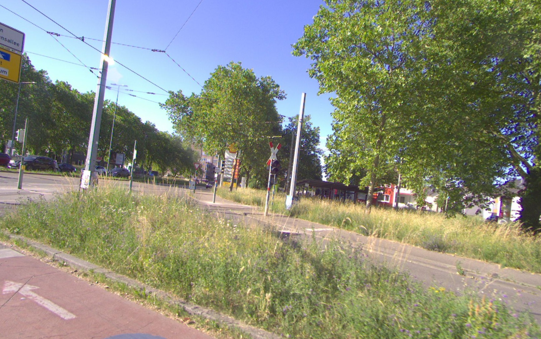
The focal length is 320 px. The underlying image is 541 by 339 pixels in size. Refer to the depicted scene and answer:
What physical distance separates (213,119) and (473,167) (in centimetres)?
2408

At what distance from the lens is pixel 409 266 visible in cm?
897

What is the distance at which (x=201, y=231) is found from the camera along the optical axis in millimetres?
6520

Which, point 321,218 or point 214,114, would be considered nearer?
point 321,218

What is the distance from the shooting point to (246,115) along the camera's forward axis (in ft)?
118

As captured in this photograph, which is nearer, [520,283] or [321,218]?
[520,283]

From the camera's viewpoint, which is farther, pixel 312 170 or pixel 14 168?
pixel 312 170

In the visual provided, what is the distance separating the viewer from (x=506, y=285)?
26.3 feet

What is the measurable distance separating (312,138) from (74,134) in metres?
45.1

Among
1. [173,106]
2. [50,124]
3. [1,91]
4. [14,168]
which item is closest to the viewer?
[14,168]

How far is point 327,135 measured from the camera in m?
18.6

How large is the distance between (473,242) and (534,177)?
51.5 ft

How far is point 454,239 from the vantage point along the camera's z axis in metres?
12.5

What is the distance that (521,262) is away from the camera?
1000cm

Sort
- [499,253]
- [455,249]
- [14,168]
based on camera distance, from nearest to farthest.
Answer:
[499,253] → [455,249] → [14,168]

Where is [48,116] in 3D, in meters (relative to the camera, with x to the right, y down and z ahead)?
(-36.43, -8.28, 52.21)

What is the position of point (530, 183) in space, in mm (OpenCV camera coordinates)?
(17805, 932, 22738)

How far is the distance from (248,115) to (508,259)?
26.0 m

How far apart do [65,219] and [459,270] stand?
31.4 feet

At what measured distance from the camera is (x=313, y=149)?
65.7 meters

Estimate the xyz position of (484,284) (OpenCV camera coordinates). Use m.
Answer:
(5.17, 2.69, 7.89)

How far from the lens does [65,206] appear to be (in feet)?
20.8

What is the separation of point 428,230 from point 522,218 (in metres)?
14.4
